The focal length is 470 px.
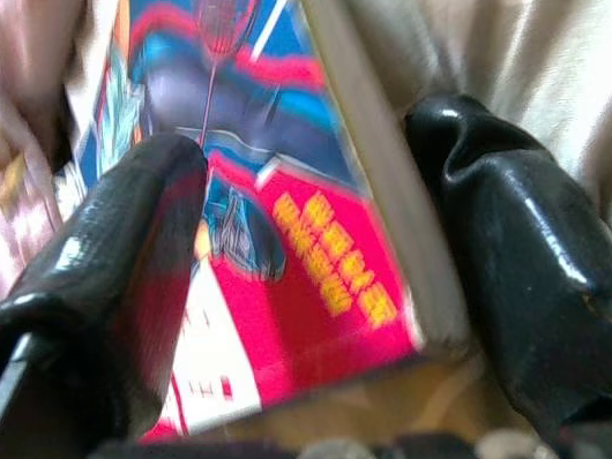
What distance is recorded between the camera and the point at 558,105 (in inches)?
2.96

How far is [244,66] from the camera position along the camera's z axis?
0.106 meters

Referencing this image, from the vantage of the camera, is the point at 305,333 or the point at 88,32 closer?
the point at 305,333

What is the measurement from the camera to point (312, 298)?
0.303ft

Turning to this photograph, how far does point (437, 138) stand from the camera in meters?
0.076

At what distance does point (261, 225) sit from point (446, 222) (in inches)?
1.78

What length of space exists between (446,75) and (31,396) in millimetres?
87

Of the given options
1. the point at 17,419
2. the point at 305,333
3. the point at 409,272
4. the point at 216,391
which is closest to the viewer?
the point at 17,419

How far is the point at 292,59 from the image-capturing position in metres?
0.091

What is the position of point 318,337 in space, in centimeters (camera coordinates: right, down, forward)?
(0.2, 2.1, 9.1)

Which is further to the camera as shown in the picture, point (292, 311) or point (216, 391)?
point (216, 391)

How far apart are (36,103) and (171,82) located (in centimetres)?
22.3

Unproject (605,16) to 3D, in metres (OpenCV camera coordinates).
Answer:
(0.044, -0.031, 0.065)

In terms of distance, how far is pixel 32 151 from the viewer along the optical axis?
30.2 cm

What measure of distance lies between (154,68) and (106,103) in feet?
0.185

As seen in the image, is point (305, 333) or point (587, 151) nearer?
point (587, 151)

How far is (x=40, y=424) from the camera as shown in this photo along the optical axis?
0.057 m

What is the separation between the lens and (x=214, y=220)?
12.5 cm

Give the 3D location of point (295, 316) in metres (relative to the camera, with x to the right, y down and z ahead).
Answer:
(-0.002, 0.018, 0.098)

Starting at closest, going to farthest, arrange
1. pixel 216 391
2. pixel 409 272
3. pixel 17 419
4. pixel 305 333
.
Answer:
pixel 17 419, pixel 409 272, pixel 305 333, pixel 216 391

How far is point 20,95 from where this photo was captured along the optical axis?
305 millimetres

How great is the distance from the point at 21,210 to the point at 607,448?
32.3 centimetres

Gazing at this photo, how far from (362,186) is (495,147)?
0.073 feet
